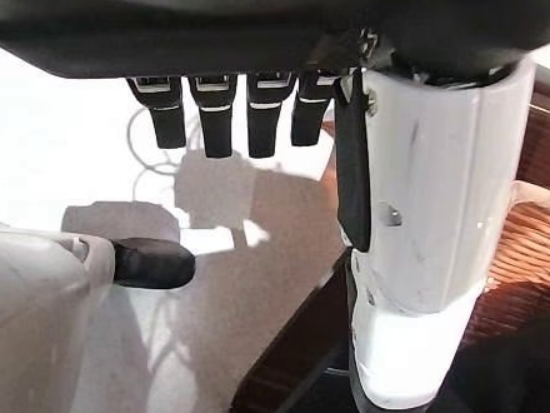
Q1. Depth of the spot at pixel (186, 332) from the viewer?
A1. Depth: 20.7 in.

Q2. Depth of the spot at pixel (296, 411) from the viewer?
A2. Depth: 14.4 in.

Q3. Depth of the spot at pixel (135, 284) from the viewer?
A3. Depth: 19.0 in.

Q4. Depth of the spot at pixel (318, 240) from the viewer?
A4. Depth: 23.2 in.

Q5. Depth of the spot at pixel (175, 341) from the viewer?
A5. Depth: 20.5 in.

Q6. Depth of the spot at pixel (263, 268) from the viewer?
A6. Depth: 22.2 in.

